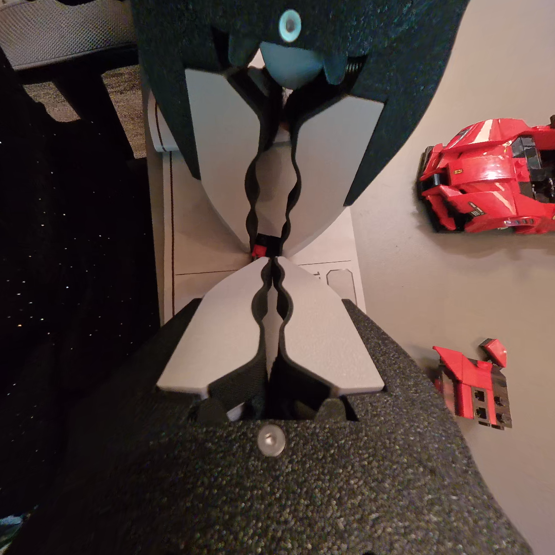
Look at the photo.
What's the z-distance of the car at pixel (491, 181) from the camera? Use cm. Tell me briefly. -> The z-distance from the camera to the car at pixel (491, 181) is 14.3 cm.
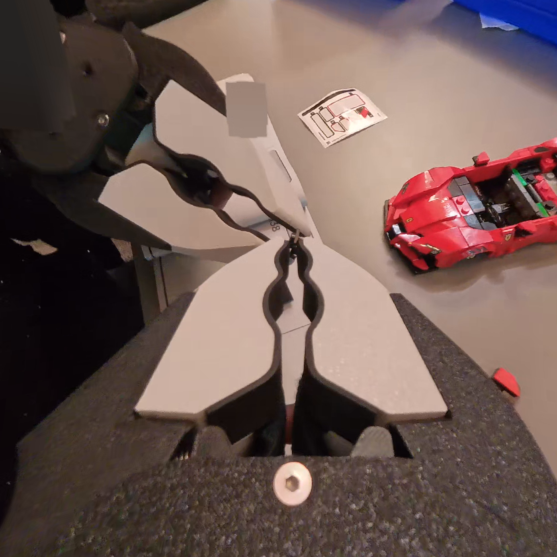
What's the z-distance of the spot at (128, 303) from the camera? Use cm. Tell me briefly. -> The z-distance from the camera to the spot at (128, 303) is 32.2 cm.
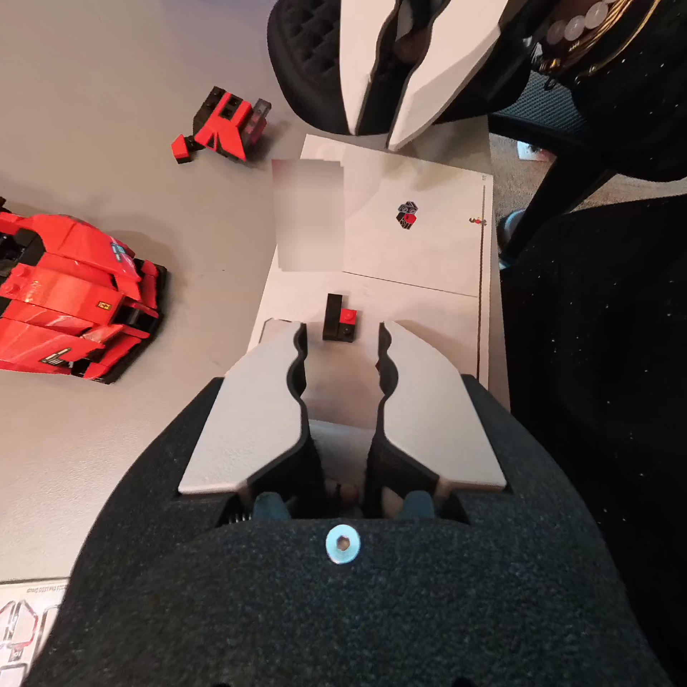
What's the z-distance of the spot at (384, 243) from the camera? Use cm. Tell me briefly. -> The z-distance from the camera to the spot at (384, 243) is 17.2 cm.
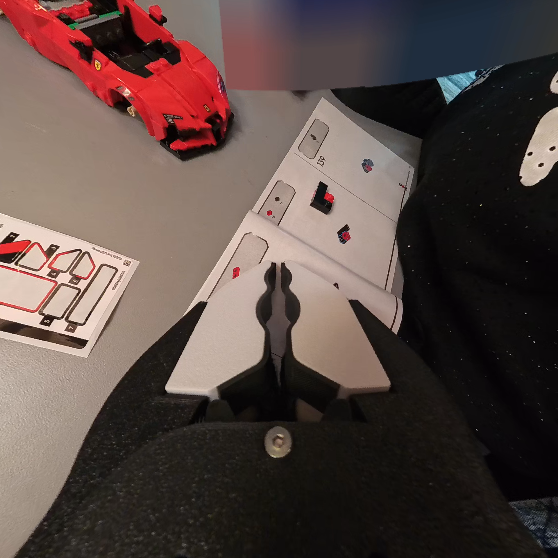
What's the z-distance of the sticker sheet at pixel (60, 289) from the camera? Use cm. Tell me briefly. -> The z-distance from the camera to the sticker sheet at pixel (60, 289) is 11.4 cm.
